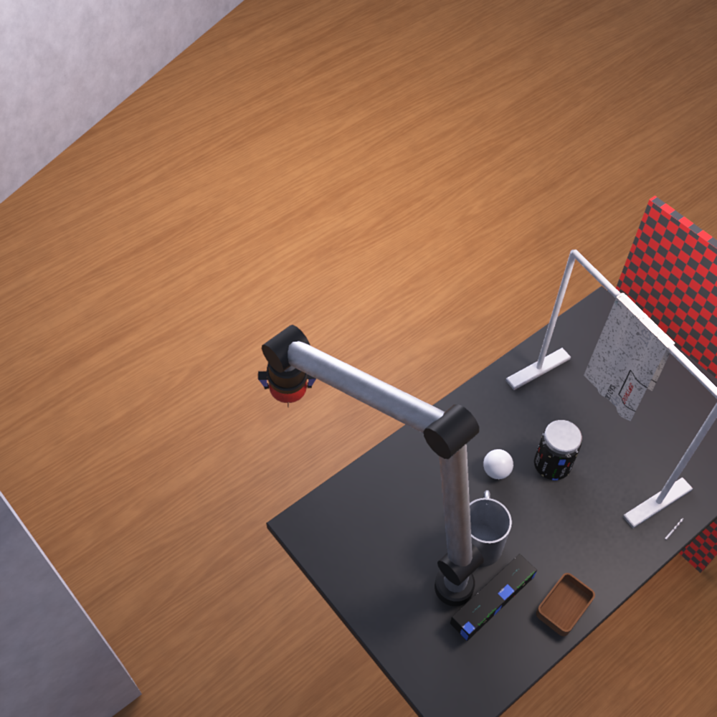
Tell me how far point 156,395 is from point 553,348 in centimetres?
146.8

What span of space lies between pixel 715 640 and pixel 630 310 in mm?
1380

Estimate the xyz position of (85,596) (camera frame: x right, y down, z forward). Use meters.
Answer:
(-0.788, 0.689, 2.575)

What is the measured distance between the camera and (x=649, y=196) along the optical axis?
138.99 inches

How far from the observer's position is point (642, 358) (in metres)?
1.622

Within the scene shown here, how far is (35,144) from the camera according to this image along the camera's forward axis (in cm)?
350.3

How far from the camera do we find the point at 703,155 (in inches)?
144.45

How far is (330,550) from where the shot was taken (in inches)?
68.91

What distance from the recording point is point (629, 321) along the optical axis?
160.9 cm

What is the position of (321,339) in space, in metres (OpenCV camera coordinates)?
(-0.129, -0.066, 3.113)

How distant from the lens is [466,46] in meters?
4.074

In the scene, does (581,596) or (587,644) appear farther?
(587,644)

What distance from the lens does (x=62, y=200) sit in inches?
137.52

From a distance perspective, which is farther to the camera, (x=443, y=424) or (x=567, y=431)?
(x=567, y=431)

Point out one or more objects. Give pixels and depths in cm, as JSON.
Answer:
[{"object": "mug", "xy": [489, 528], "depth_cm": 177.6}, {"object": "ball", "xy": [498, 464], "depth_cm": 179.9}]

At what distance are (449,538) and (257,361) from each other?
1.648m

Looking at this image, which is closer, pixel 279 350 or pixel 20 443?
pixel 279 350

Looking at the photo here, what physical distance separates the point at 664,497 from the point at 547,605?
12.91 inches
